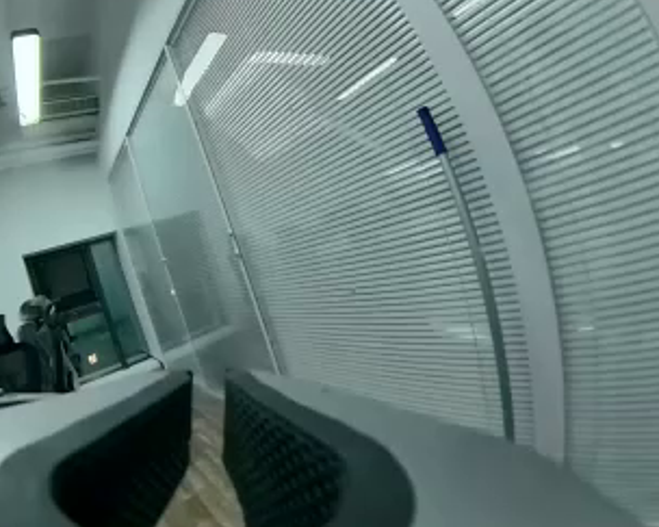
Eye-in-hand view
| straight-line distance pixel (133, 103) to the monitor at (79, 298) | 2.77m |
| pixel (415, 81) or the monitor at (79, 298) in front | pixel (415, 81) |
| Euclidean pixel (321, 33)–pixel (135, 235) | 3.04m |
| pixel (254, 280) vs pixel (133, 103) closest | pixel (254, 280) |
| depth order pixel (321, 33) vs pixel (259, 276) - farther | pixel (259, 276) |
